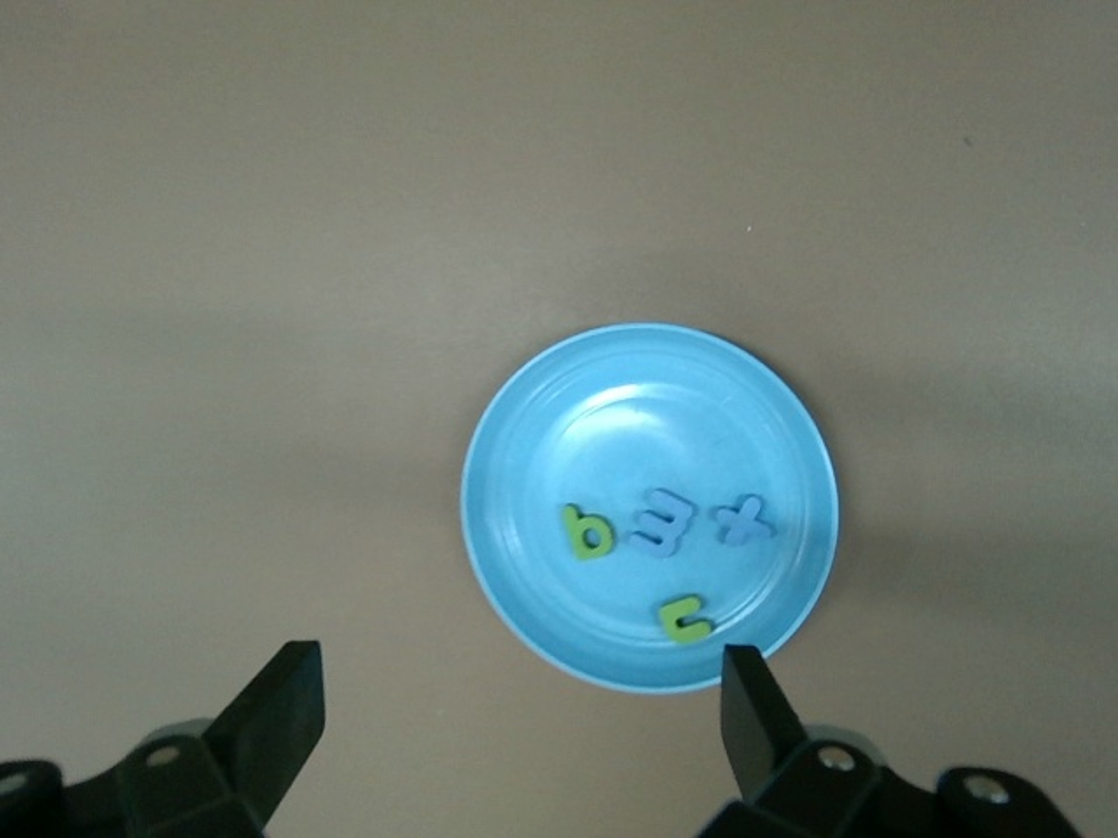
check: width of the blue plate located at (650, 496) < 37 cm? Yes
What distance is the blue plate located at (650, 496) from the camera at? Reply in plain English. About 37.1 cm from the camera.
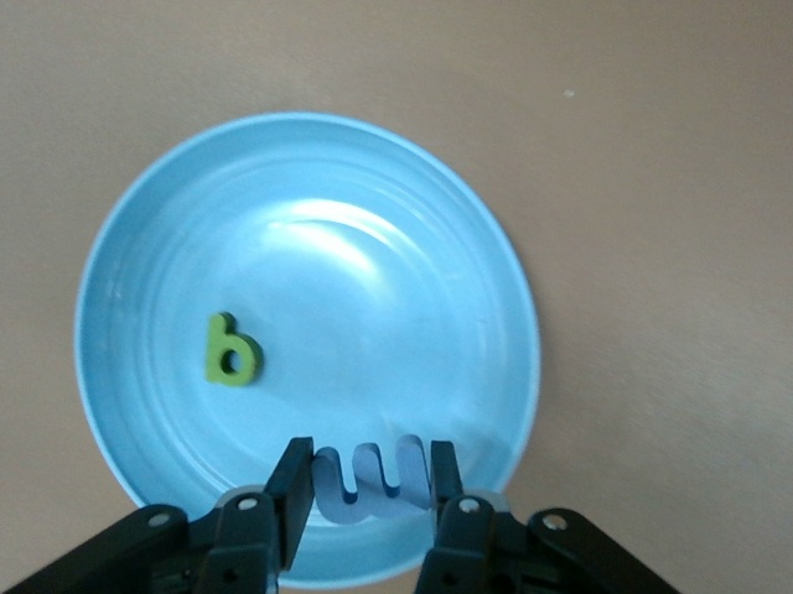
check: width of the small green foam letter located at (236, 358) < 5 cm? Yes
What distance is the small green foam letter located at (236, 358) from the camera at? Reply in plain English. About 22.2 cm from the camera.
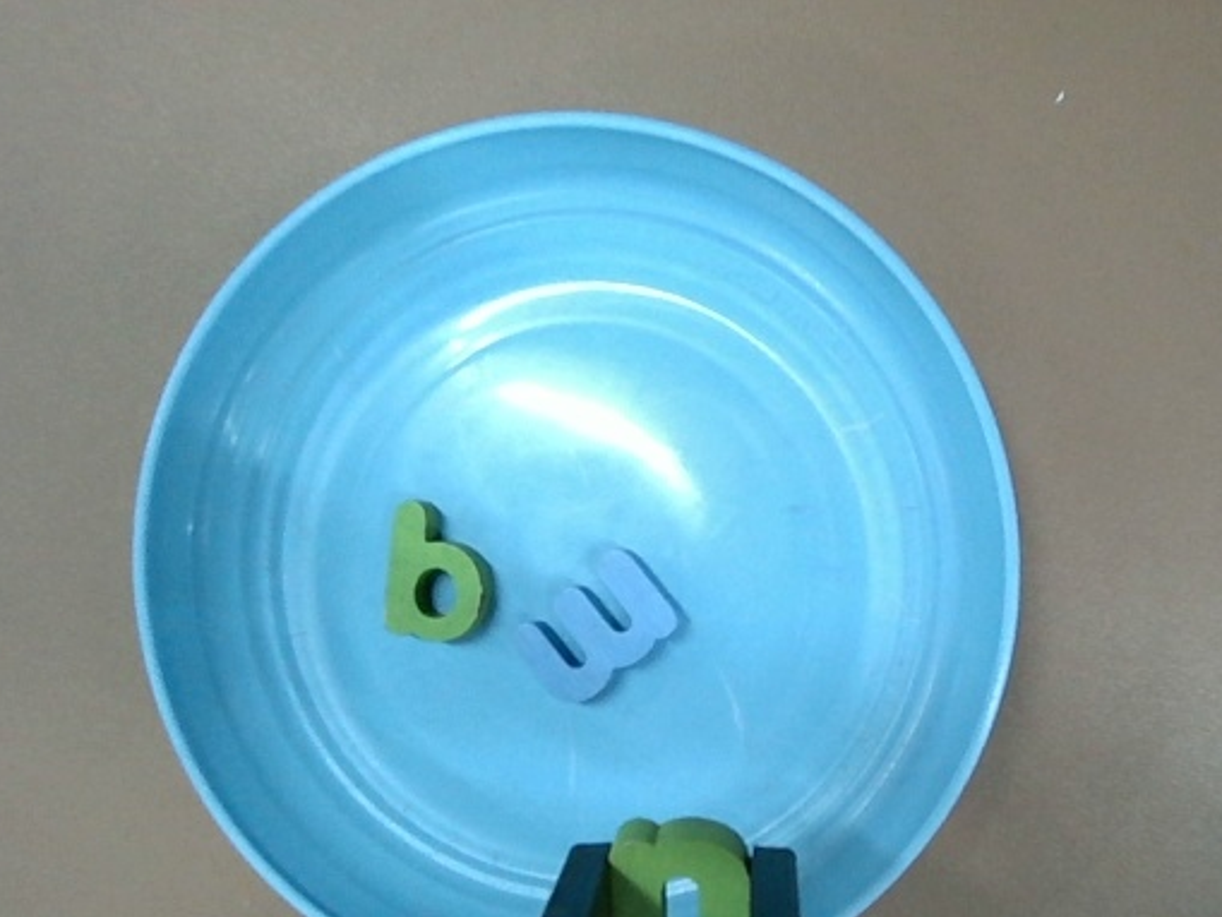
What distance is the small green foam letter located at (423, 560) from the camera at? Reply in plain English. About 22.2 cm from the camera.
